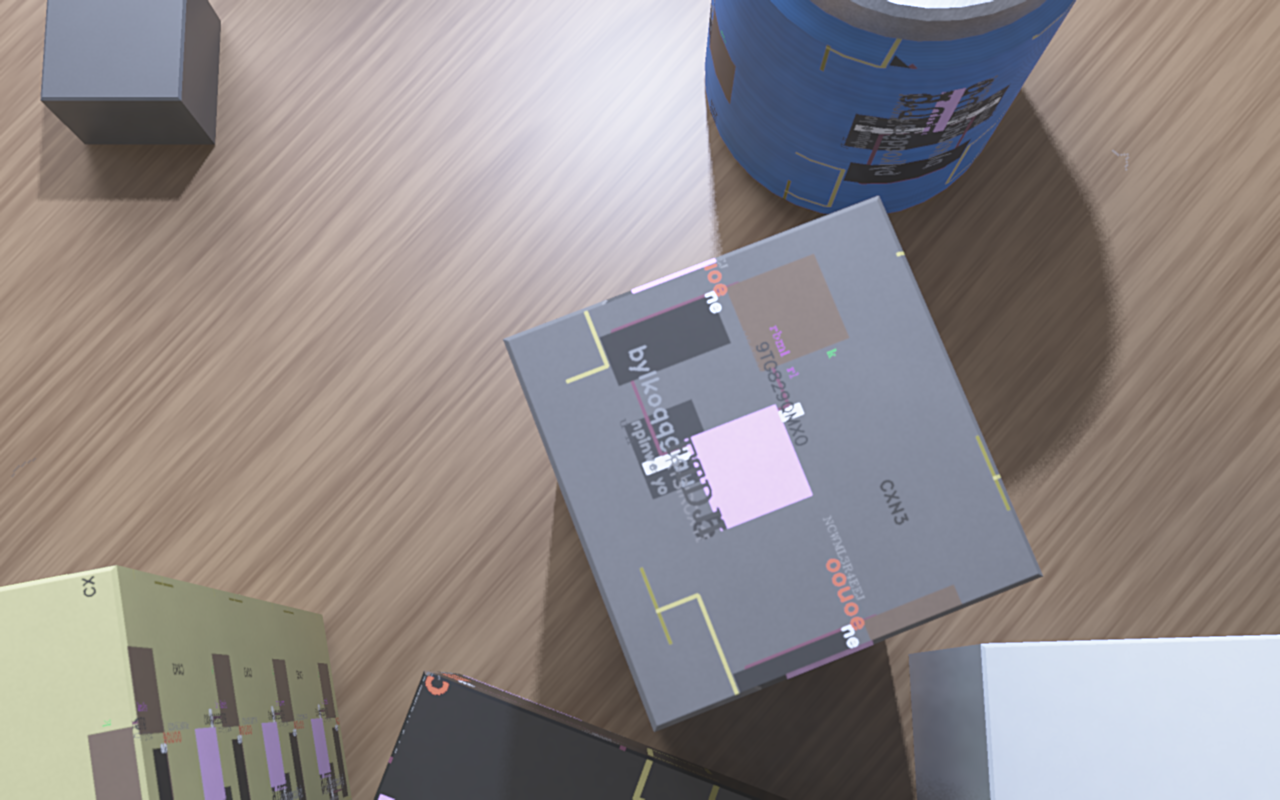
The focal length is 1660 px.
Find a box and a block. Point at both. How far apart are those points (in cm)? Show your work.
Box: pixel (769, 462), depth ≈ 27.7 cm
Block: pixel (133, 70), depth ≈ 44.7 cm
Offset in the image plane ≈ 18.6 cm
Depth offset = 44.7 − 27.7 = 17.0 cm
Straight-line distance = √(offset in the image plane² + depth offset²) = √(18.6² + 17.0²) = 25.2 cm
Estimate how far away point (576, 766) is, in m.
0.377
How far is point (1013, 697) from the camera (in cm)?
35.7
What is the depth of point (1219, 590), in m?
0.460
